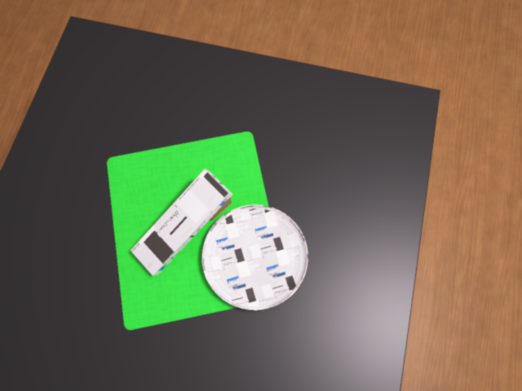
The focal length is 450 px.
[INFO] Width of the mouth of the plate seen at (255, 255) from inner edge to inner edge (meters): 0.177 m
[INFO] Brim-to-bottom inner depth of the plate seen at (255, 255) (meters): 0.016 m
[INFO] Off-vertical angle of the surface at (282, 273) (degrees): 90 deg
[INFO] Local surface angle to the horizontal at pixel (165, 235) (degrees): 18 deg
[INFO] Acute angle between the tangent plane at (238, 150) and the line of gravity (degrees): 90 deg
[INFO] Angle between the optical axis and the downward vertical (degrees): 18 deg
